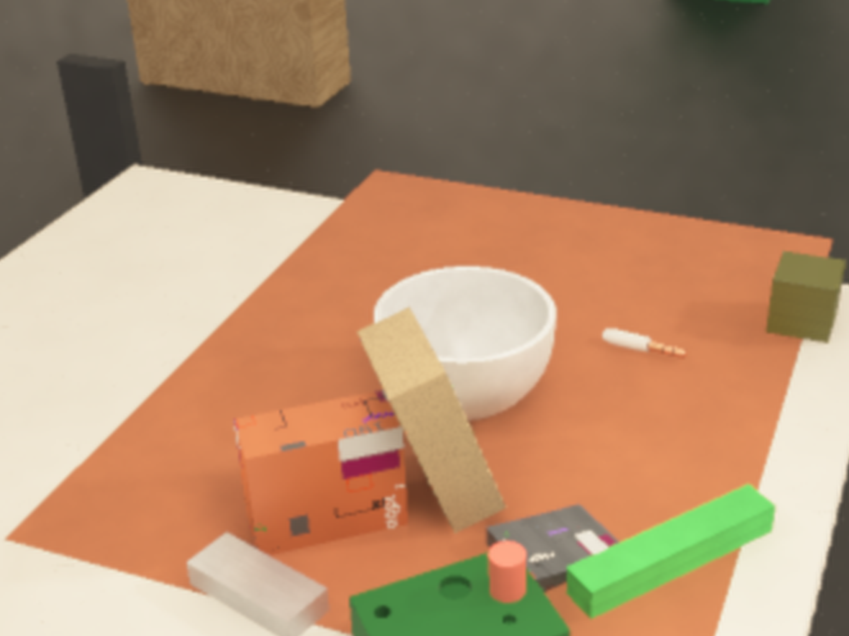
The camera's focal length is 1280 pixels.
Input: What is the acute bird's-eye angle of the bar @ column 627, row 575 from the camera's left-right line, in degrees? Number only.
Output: 30
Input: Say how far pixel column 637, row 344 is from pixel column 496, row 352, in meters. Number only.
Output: 0.110
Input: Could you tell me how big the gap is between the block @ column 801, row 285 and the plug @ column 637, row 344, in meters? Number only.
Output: 0.076
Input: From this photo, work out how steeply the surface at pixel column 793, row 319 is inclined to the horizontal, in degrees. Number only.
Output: 90
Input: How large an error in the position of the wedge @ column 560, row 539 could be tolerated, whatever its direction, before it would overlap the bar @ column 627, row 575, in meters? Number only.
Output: 0.008
